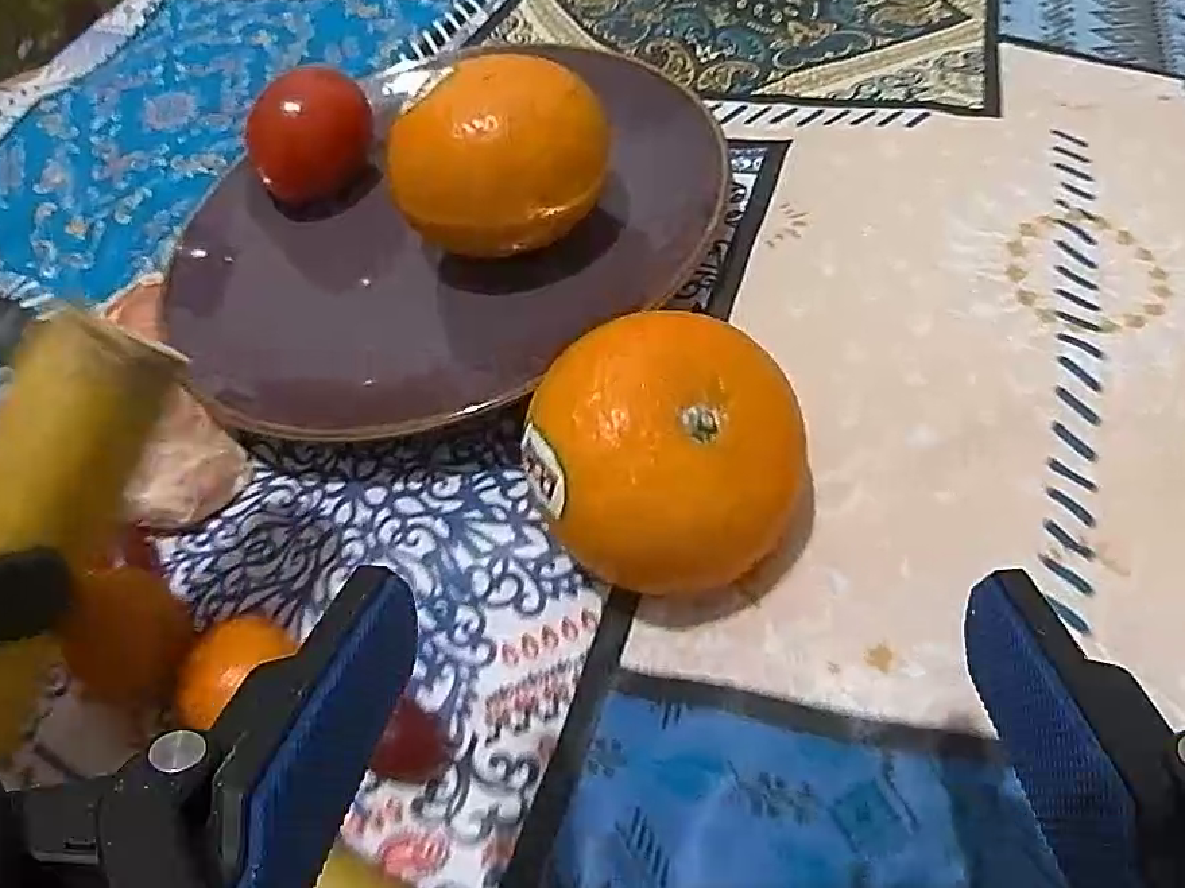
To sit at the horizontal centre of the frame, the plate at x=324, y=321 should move right.
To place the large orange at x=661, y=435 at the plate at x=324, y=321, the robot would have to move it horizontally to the left in the image.
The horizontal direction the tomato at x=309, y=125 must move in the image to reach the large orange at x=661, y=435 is right.
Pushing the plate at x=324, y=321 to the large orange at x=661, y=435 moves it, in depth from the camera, closer
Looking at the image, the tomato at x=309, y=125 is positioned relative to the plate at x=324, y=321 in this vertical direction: up.
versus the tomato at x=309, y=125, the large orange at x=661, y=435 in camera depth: closer
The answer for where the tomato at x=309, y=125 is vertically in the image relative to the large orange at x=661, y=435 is up.
